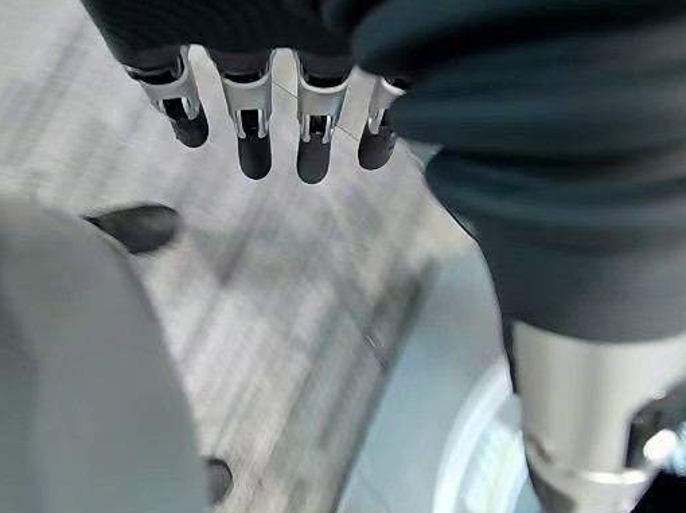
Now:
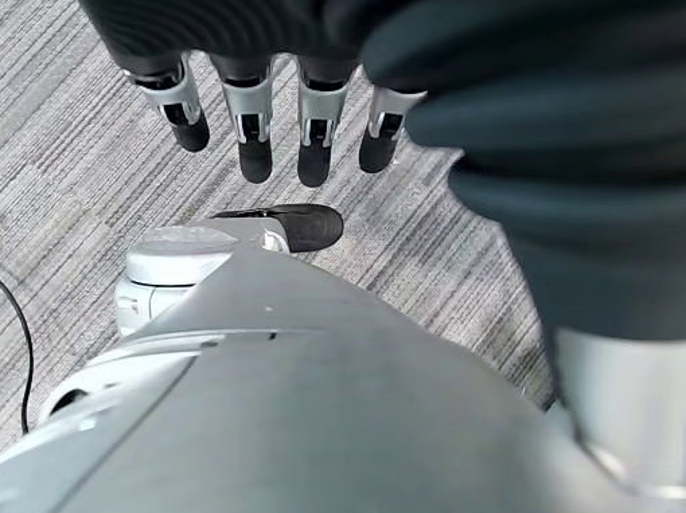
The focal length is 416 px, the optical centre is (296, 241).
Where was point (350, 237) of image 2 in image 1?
[185, 236]
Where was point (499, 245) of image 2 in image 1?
[326, 214]
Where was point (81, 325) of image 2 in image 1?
out of view
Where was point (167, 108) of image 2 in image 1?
on the gripper
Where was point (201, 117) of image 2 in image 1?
on the gripper
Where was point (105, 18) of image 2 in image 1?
on the gripper
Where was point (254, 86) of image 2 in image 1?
on the gripper
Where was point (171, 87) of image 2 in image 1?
on the gripper
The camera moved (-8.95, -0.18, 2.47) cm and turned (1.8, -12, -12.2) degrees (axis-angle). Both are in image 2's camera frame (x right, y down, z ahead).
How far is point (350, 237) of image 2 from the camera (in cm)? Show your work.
In image 1: (185, 236)
Lens distortion: small
With the camera's turn undone = (185, 236) rotated by (-1.8, 12, 12.2) degrees = (276, 235)
Shift in x = 276 - 350 = -74 px
Pixels from centre = 276 - 296 = -20 px
Depth = (focal length * move right - pixels from centre * move ahead) / shift = (416 * (-8.95) - (-20) * 2.47) / (-74) = (-3723.2 - (-49.4)) / (-74) = -3673.8 / (-74) = 49.6 cm
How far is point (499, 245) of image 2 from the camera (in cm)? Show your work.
In image 1: (326, 214)
Lens distortion: small
With the camera's turn undone = (326, 214) rotated by (-1.8, 12, 12.2) degrees = (419, 243)
Shift in x = 419 - 499 = -80 px
Pixels from centre = 419 - 296 = 123 px
Depth = (focal length * move right - pixels from centre * move ahead) / shift = (416 * (-8.95) - 123 * 2.47) / (-80) = (-3723.2 - 303.81) / (-80) = -4027.01 / (-80) = 50.3 cm
